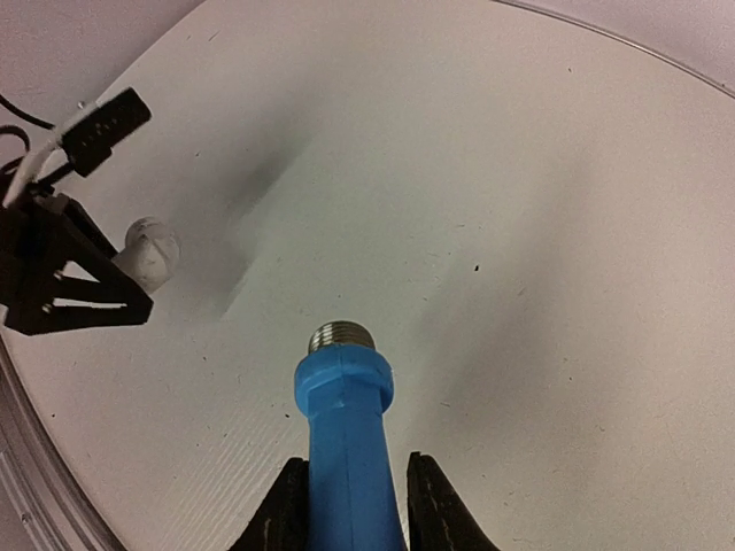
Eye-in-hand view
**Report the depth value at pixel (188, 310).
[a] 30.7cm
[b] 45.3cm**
a

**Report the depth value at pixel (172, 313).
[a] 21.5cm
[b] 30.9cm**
b

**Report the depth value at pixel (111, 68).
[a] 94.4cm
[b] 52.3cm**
b

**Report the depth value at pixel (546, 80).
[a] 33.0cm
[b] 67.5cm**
a

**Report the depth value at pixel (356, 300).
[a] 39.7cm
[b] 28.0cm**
b

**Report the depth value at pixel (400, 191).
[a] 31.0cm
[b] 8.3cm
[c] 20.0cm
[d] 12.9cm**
a

